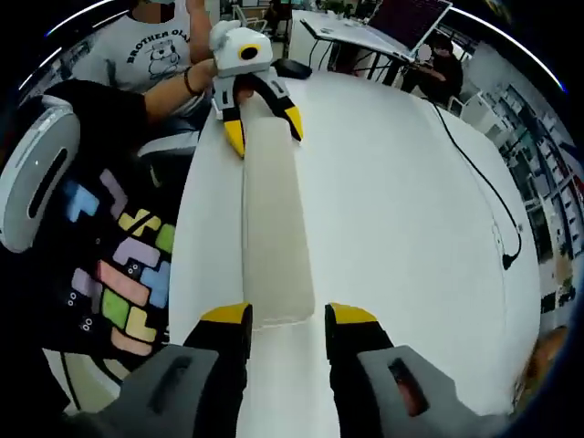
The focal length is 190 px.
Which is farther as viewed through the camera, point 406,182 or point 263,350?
point 406,182

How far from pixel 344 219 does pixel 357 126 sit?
185mm

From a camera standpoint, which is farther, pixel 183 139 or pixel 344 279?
pixel 183 139

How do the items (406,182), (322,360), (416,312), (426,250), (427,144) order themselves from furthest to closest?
(427,144)
(406,182)
(426,250)
(416,312)
(322,360)

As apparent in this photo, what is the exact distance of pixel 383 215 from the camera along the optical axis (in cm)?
21.9

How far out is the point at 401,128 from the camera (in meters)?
0.311

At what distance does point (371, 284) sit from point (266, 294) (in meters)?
0.112

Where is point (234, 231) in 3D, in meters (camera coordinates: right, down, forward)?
(-0.057, 0.013, 0.194)

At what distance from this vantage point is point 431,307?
0.566ft

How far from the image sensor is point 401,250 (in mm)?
202

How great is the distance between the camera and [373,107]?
0.328 metres

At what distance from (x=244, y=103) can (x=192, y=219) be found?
225mm

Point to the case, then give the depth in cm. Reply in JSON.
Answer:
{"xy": [274, 219], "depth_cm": 17.3}

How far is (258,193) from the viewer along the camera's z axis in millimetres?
183

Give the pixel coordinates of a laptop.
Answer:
(407,20)

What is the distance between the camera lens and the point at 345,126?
28.4 cm

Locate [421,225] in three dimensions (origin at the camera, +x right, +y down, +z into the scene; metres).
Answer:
(0.180, 0.009, 0.219)

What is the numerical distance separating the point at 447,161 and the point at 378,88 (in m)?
0.262

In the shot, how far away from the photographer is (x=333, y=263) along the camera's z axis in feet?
0.622
